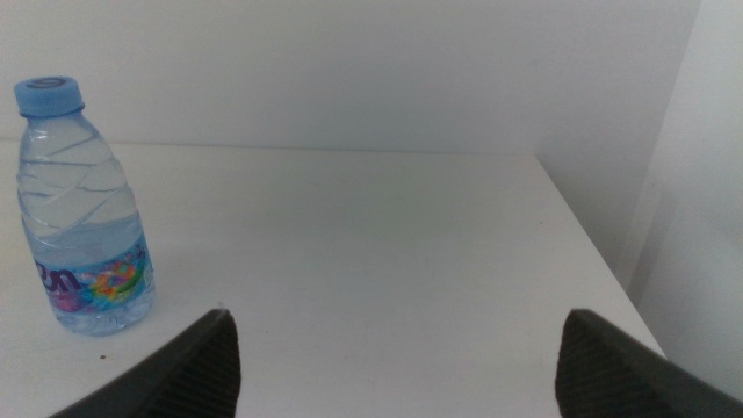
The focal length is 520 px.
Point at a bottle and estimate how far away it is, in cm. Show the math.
Pixel: (84, 230)
Edge pixels: (39, 79), (114, 333)
Apparent span = √((114 − 39)² + (333 − 79)²) = 265 px
Actual span ≈ 16.5 cm
Distance = focal length × actual span / apparent span = 520 × 16.5 / 265 = 32.4 cm
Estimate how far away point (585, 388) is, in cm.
10.5
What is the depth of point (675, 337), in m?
0.60
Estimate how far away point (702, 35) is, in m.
0.56
